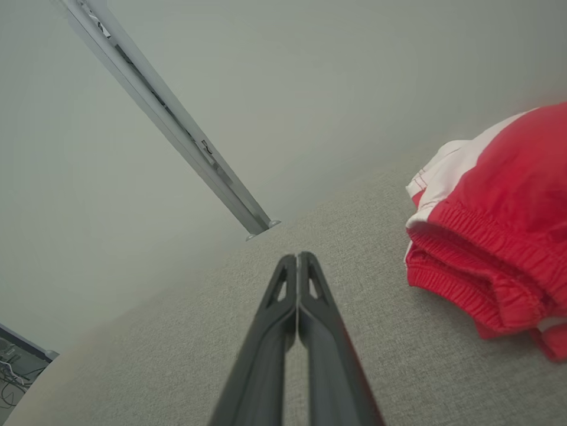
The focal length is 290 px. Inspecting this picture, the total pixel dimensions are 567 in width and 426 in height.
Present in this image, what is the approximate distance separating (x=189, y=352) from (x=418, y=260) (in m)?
0.261

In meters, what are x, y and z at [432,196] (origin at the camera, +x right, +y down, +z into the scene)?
(0.099, -0.011, 0.192)

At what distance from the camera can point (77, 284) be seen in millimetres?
915

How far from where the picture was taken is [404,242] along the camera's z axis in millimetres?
266

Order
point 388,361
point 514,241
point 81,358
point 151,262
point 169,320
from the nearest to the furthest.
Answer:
1. point 514,241
2. point 388,361
3. point 169,320
4. point 81,358
5. point 151,262

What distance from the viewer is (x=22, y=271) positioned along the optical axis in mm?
893

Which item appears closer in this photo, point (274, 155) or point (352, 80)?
point (352, 80)

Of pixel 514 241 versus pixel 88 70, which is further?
pixel 88 70

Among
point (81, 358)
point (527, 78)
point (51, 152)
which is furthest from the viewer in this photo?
point (51, 152)

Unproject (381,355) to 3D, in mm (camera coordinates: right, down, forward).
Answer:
(68, 99, 194)

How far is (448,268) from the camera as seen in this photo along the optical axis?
17.8cm

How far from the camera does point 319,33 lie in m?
0.580

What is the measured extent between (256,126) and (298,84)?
0.126 meters

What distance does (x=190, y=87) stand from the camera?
0.639 m

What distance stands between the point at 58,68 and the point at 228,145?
37.2cm

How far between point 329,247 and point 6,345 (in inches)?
77.05

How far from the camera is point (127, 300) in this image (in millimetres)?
944

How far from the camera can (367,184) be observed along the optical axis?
1.339ft

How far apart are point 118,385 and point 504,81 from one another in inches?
34.01

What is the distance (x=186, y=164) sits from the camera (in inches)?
28.15

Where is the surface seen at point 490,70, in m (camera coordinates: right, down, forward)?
(0.423, -0.292, 0.593)

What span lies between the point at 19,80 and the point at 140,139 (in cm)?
26.8

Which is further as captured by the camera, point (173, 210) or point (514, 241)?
point (173, 210)
